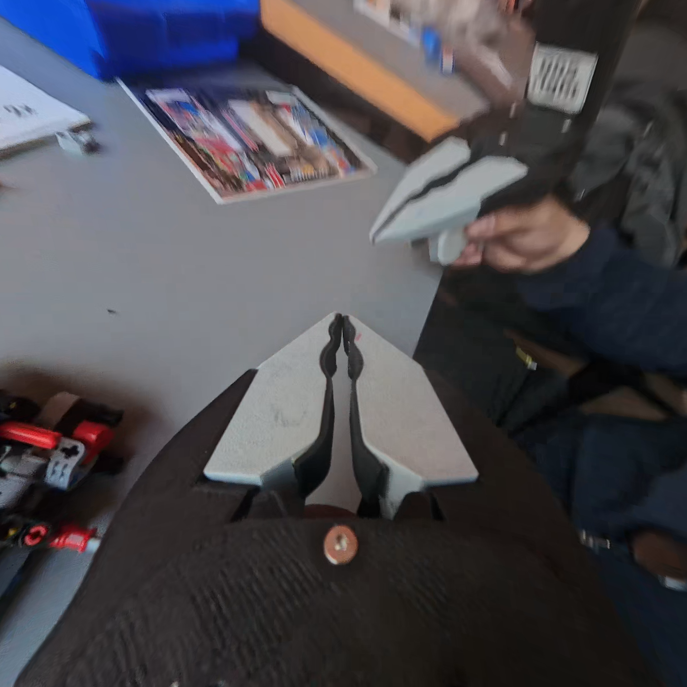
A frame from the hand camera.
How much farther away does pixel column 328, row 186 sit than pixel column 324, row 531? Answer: 23.6 centimetres
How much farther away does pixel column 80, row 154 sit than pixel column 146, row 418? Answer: 6.1 centimetres
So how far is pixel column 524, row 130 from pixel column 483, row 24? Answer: 51.4 centimetres
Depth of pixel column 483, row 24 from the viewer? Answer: 49.2 centimetres
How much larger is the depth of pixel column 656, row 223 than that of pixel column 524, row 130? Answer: 46.1 centimetres
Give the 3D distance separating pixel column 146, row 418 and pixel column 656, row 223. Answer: 100.6 centimetres
